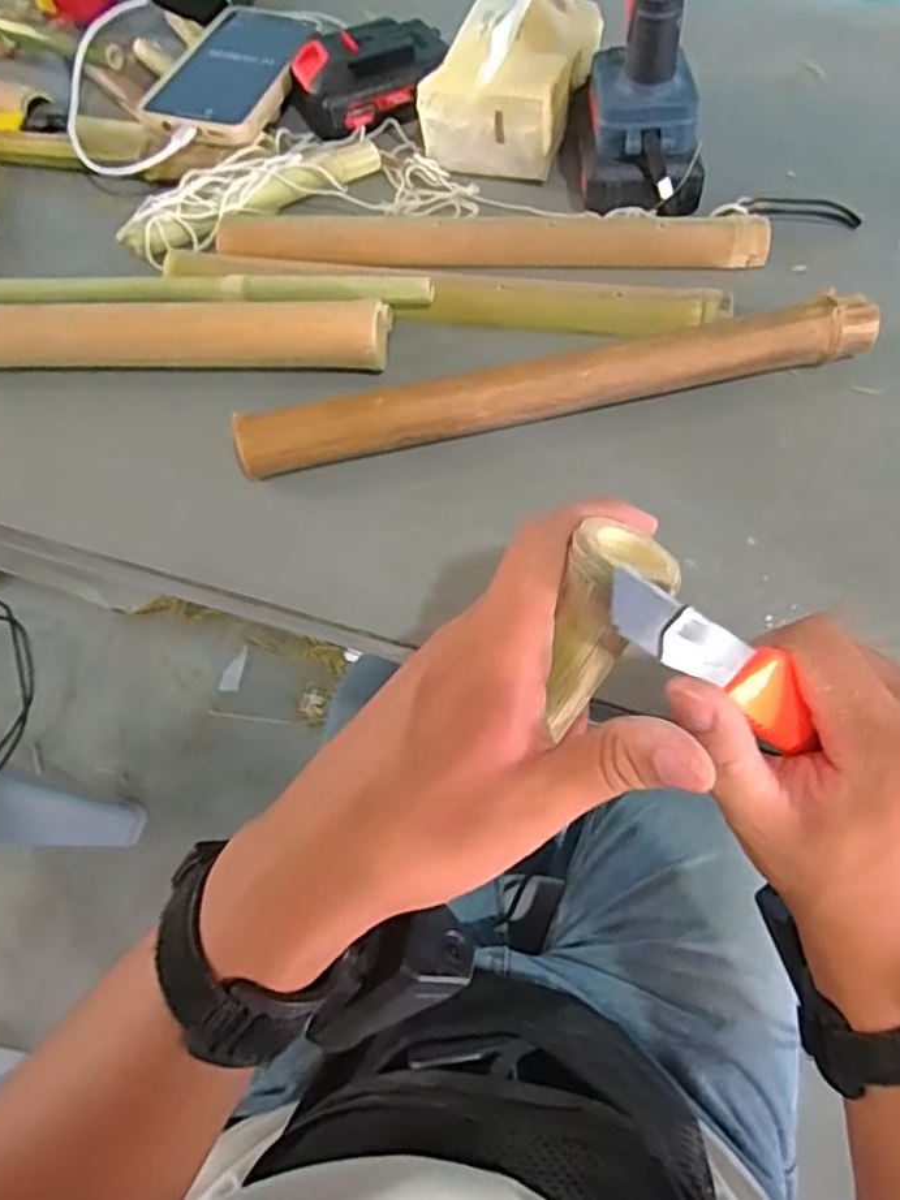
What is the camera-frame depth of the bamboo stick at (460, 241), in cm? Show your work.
Edges: (216, 241), (771, 241)
True size across the line of sight: about 34.7 cm
Apparent size = 771 - 216 = 555 px
Focal length: about 740 px
Distance from the camera = focal length * true size / apparent size = 740 * 34.7 / 555 = 46.3 cm
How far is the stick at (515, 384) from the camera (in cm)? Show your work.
Edges: (235, 449), (878, 318)
True size across the line of sight: about 34.7 cm
Apparent size = sqrt((878 - 235)^2 + (449 - 318)^2) = 656 px
Distance from the camera = focal length * true size / apparent size = 740 * 34.7 / 656 = 39.1 cm
